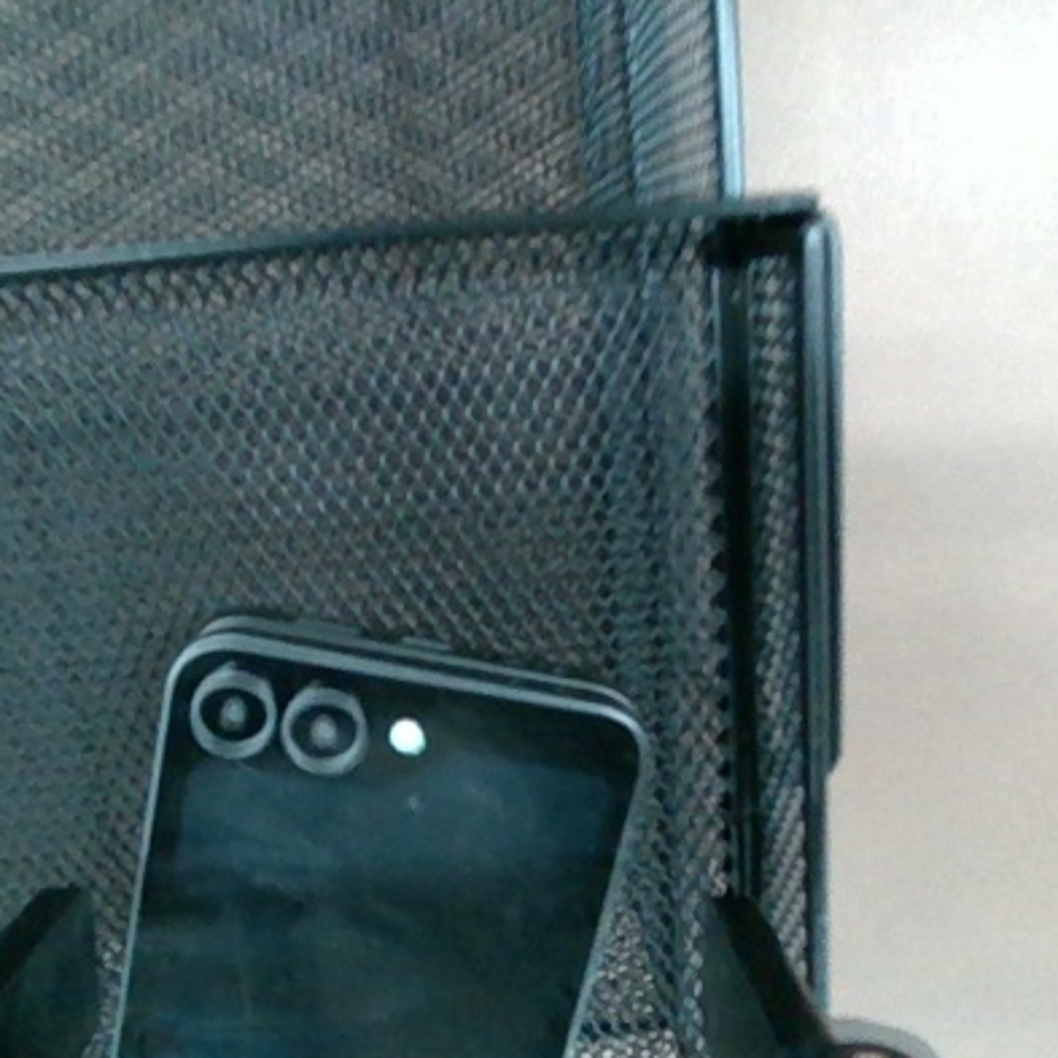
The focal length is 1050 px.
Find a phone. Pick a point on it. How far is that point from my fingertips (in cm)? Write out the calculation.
Where the fingertips would meet: pixel (409, 922), depth ≈ 16.4 cm
Phone: pixel (383, 854), depth ≈ 15.7 cm
Forward = object depth - fingertip depth = 15.7 - 16.4 = -0.7 cm
Right of the fingertips ≈ -0.3 cm
Down from the fingertips ≈ -1.3 cm
Distance = √(forward² + right² + down²) = √((-0.7)² + (-0.3)² + (-1.3)²) = 1.5 cm
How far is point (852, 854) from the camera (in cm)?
32.6
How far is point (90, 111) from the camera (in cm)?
25.7
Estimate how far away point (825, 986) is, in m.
0.16
